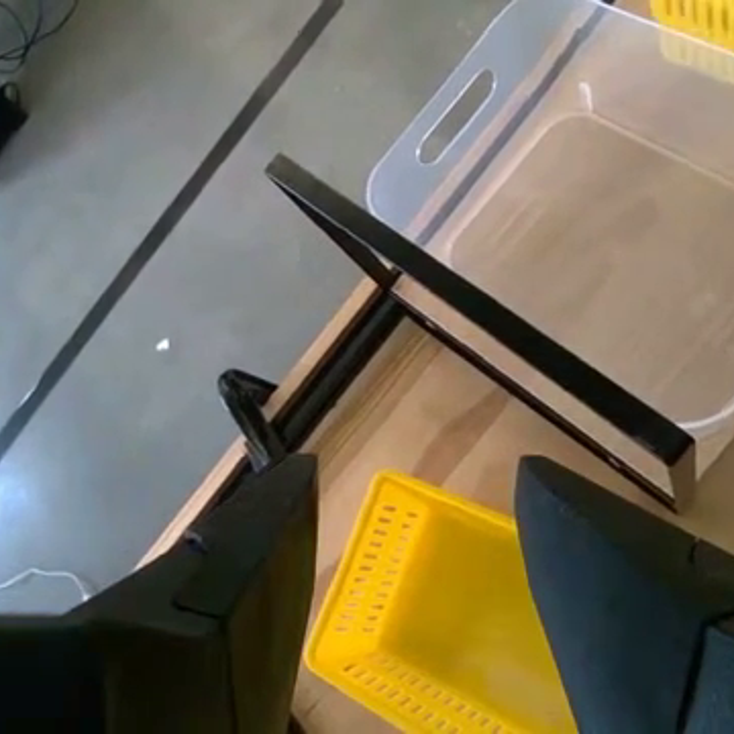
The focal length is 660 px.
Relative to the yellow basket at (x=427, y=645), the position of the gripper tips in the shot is higher.
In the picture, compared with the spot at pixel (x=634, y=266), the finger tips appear lower.
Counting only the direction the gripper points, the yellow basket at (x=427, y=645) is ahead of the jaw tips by 21.2 cm.
